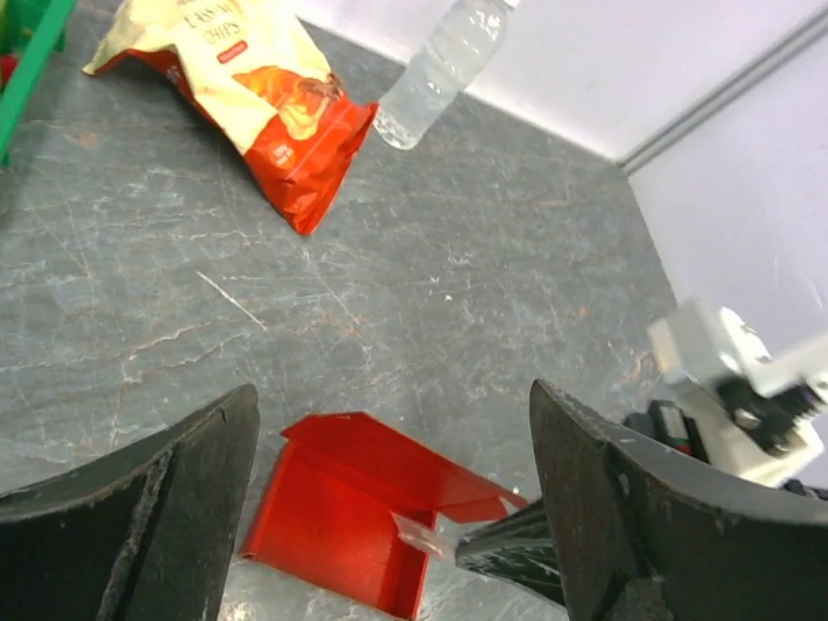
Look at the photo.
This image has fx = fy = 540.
Which side of the image has the packet located at (x=243, y=57) in it, right or left?
Answer:
left
If the robot turned its wrist camera as little as possible so that the packet located at (x=243, y=57) just slipped out of view, would it turn left or right?
Answer:
right
